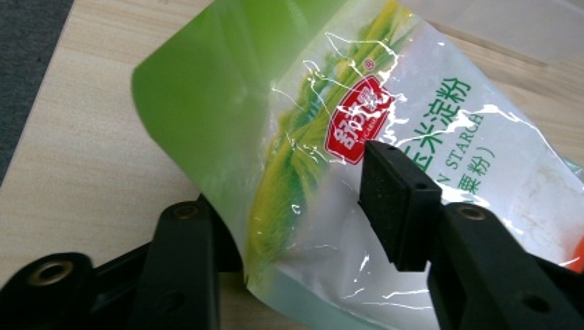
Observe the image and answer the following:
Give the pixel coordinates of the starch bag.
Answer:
[309, 158]

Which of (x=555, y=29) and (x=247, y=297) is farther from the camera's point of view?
(x=555, y=29)

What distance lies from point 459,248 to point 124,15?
16.0 cm

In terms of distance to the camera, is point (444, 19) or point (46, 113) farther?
point (444, 19)

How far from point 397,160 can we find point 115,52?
0.125 metres

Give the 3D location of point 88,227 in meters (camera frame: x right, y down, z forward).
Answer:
(-0.072, 0.023, 0.105)

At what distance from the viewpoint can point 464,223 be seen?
0.235 feet

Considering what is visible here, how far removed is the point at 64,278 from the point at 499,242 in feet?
0.295

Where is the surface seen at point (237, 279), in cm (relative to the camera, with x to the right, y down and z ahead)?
(-1.8, 4.0, 10.4)

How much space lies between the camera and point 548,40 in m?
0.225

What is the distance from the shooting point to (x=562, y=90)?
26.0 centimetres

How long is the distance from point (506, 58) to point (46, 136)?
0.307 m

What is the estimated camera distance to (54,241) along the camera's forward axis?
0.101 meters

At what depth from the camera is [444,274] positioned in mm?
74

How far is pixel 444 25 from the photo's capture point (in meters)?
0.212

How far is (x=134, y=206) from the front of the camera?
112 millimetres

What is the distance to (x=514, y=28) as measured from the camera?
21.3 cm
